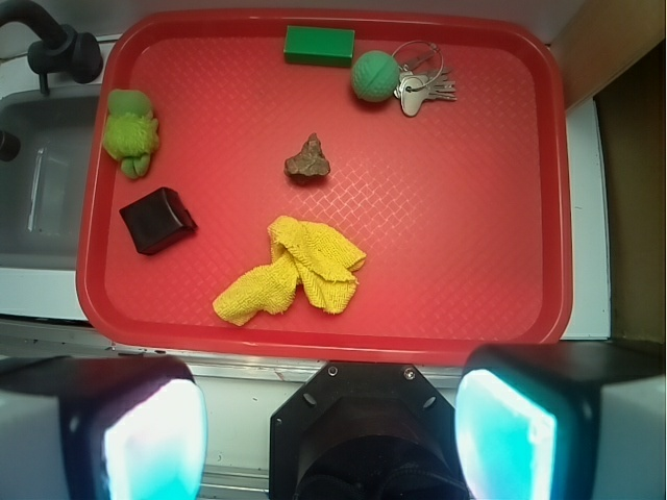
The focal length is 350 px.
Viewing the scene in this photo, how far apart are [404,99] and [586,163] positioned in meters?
0.175

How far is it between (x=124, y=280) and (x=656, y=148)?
452 millimetres

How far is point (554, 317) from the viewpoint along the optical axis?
27.1cm

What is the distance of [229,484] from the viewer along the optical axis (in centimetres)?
27.7

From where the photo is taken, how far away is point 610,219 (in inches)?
11.30

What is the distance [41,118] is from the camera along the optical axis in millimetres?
314

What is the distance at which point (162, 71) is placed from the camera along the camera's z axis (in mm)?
312

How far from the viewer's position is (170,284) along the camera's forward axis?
29.3 cm

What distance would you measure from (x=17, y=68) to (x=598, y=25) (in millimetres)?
548

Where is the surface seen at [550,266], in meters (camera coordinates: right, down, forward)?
(0.196, 0.009, 0.279)

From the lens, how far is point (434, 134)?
0.975ft

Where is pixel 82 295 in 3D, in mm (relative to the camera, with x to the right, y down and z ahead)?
(-197, 34, 279)

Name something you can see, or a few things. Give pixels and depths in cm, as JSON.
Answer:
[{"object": "green ball", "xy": [375, 76], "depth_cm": 28.0}, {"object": "plush toy", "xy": [128, 132], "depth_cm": 27.9}, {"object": "green block", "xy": [319, 46], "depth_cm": 29.7}, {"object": "tray", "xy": [552, 208], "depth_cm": 28.1}, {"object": "cloth", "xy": [297, 271], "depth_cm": 26.0}, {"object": "sink", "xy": [42, 198], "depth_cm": 30.7}]

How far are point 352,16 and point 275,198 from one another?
0.177 metres

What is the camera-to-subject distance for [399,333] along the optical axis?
0.284 m
